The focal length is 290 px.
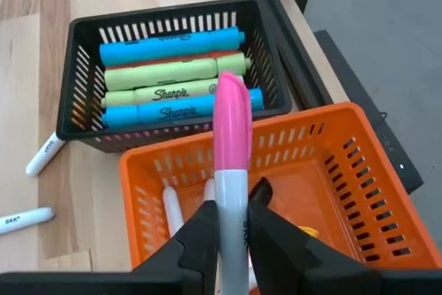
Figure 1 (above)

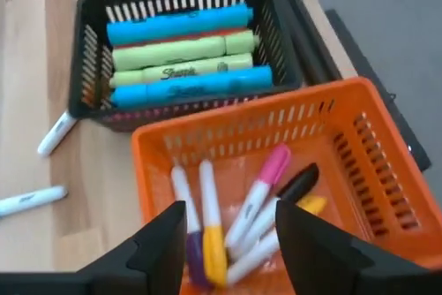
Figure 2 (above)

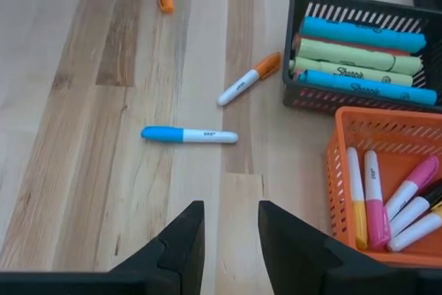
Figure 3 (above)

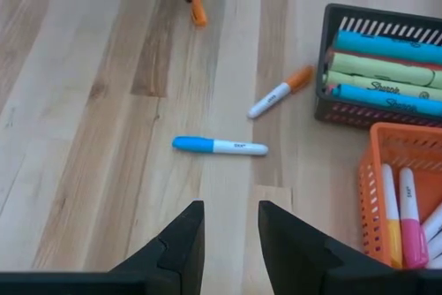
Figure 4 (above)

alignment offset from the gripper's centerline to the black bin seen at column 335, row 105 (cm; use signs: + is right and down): (+10, -1)
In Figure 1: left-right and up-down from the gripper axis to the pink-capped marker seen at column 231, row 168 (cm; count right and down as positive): (+0, -2)
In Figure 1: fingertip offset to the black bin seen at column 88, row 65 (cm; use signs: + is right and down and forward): (-10, -5, +15)
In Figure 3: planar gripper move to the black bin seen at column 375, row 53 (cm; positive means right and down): (+16, -6)
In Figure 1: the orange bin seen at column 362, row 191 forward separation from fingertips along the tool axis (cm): 7
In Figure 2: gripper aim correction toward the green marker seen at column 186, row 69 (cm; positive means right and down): (-2, -4)
